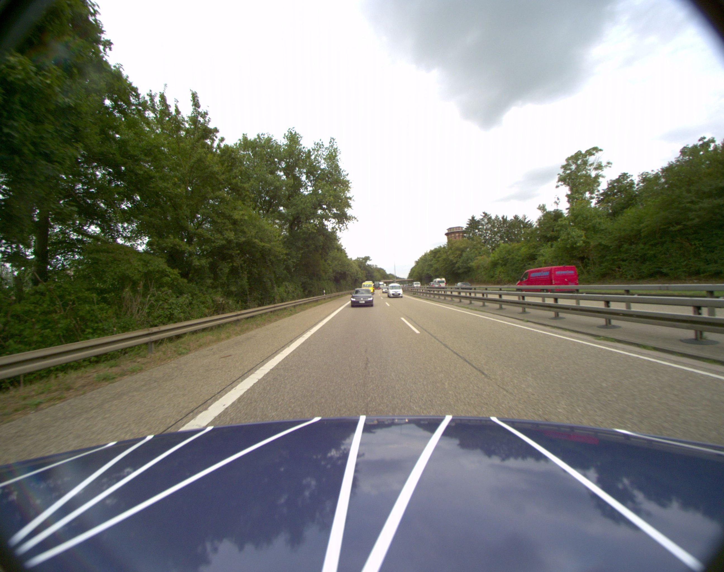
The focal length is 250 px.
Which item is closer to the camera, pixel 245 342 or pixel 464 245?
pixel 245 342

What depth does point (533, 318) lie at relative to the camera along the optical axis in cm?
1049

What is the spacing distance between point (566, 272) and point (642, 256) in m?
10.9

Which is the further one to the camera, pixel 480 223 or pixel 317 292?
pixel 480 223

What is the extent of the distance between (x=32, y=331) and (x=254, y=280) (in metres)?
13.3

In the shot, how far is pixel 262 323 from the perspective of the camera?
460 inches

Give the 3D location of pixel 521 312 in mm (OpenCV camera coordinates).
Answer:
(7499, 1141, 12086)

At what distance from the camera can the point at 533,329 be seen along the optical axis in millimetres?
8827

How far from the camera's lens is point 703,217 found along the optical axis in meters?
16.9

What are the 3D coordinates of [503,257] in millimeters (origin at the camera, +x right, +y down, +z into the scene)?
(25270, -5591, 45833)

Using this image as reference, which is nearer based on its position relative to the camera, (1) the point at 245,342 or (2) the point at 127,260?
(1) the point at 245,342

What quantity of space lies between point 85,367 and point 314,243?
24855 mm

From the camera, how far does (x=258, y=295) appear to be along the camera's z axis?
19737 millimetres

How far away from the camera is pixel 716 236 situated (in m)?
17.0

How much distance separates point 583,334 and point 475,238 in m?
66.5

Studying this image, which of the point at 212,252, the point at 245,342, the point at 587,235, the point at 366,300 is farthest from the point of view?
the point at 587,235

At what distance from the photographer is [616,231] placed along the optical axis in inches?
956

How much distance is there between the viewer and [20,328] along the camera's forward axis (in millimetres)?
6260

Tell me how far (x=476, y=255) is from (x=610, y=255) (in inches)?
1504

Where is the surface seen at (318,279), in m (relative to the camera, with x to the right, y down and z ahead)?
(-6.96, -1.52, 39.63)

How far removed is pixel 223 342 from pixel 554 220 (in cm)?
4323

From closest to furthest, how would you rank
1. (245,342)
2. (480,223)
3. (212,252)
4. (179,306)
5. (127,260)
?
(245,342) → (127,260) → (179,306) → (212,252) → (480,223)

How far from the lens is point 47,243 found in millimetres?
13262
